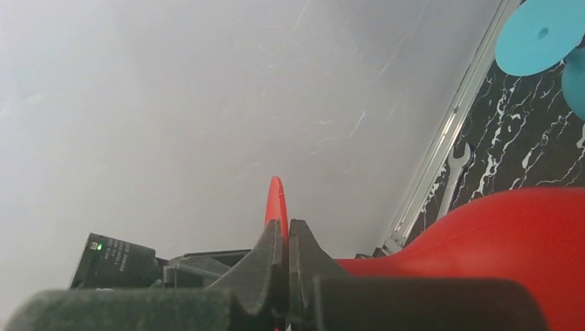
Camera distance of the spot at pixel column 527, row 41?
308 millimeters
how far away is the spot at pixel column 432, row 120 from the camera in this shot
767 millimeters
How much farther from the camera is the spot at pixel column 487, row 3 than the spot at pixel column 218, row 84?
109 millimeters
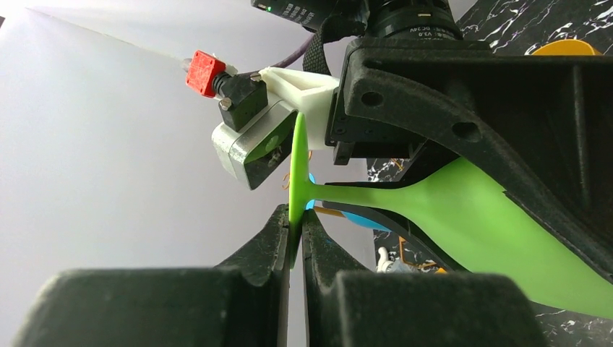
Camera distance of the spot at pixel column 221, row 220?
730 millimeters
how far away is the spot at pixel column 550, row 169 from the camera in this shot
100 millimeters
How much farther from the camera is the spot at pixel column 163, row 232 than the spot at pixel column 590, row 17?
186 millimeters
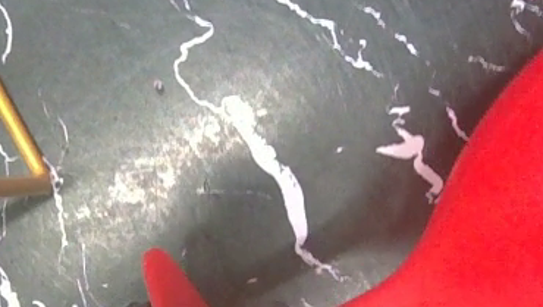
Camera distance of the spot at pixel column 159, row 260?
183 millimeters
how far away is the spot at pixel column 430, row 9 from the camera in this shot
196 millimeters
